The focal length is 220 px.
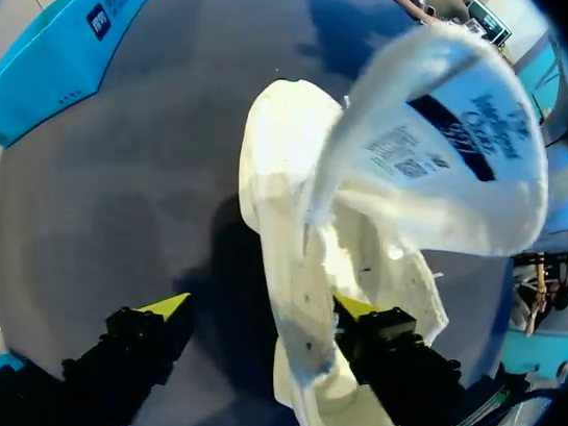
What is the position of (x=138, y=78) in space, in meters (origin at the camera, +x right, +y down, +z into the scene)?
(-0.178, -0.172, 0.194)

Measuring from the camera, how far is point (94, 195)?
0.163m

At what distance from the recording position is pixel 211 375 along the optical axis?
150 mm

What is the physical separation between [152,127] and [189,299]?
180 mm

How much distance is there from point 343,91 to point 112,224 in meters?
0.284

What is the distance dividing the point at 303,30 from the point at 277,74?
0.119 m

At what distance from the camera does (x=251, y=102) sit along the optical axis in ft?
0.663

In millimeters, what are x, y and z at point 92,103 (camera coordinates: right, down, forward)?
(-248, -148, 180)

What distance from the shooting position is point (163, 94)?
19.3 cm

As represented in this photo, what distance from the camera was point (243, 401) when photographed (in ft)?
0.484

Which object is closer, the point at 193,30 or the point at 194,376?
the point at 194,376

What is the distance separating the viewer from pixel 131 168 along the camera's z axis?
0.572 feet

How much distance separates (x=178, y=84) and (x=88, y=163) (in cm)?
13.7

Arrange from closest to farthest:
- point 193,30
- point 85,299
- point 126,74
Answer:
1. point 85,299
2. point 126,74
3. point 193,30

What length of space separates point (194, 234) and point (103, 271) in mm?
105

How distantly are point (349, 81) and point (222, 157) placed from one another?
180 millimetres

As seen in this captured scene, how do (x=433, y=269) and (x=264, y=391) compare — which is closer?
(x=264, y=391)

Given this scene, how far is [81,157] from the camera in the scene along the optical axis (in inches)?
6.57

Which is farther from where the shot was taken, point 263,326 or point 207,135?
point 207,135

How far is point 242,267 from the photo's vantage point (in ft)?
0.567

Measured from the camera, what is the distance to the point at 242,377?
0.154m

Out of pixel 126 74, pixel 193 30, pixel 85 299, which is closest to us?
pixel 85 299

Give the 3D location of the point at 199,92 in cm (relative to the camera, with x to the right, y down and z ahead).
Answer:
(-8.7, -13.0, 19.8)
